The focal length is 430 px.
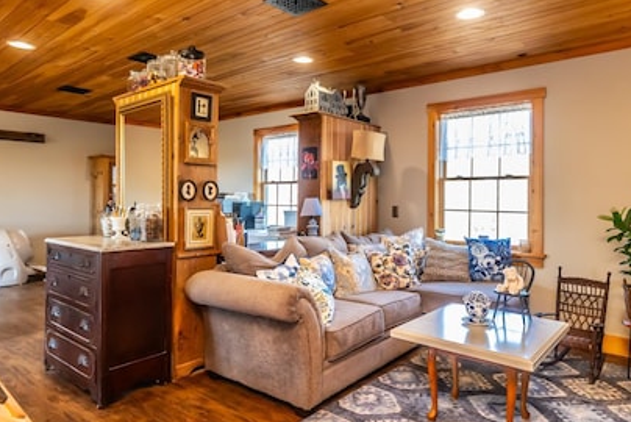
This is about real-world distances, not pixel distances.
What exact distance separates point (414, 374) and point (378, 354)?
31 cm

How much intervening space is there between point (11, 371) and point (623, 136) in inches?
198

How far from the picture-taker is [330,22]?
313 centimetres

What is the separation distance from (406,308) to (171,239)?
6.07 feet

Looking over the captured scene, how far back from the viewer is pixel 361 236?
15.1ft

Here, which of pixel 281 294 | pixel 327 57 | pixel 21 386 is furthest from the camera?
pixel 327 57

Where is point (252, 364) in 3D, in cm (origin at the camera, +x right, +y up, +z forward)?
(-39, -97, 283)

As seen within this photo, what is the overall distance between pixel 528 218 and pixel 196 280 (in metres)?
2.99

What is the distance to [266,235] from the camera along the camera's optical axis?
5512 millimetres

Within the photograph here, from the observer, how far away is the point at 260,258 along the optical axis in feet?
10.0

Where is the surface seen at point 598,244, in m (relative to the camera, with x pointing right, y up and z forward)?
(2.43, -0.28, 3.55)

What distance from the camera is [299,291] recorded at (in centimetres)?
253

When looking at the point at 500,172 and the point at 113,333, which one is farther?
the point at 500,172

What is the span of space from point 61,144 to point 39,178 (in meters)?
0.62

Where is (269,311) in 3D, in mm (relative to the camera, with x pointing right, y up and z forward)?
(-256, -579, 2564)

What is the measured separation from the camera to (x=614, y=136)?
344 centimetres

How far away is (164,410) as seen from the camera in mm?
2718

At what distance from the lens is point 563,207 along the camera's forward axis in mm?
3736

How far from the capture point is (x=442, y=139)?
4.52 metres

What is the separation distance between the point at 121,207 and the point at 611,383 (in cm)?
375

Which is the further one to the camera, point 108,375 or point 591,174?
point 591,174

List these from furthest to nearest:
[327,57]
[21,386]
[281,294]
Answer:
1. [327,57]
2. [21,386]
3. [281,294]

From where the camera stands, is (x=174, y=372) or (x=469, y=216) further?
(x=469, y=216)
